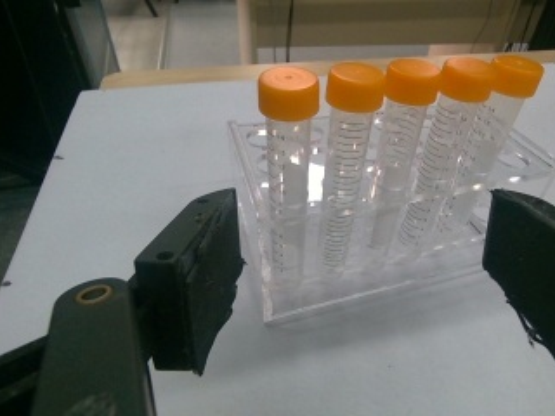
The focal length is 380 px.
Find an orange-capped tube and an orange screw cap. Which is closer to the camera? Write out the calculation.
Orange-capped tube: pixel (287, 82), depth ≈ 12.4 cm
Orange screw cap: pixel (519, 71), depth ≈ 14.8 cm
Comparison: 12.4 < 14.8
Closer to the camera: orange-capped tube
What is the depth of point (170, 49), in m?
2.42
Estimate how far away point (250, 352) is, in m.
0.18
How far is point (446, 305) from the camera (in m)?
0.21
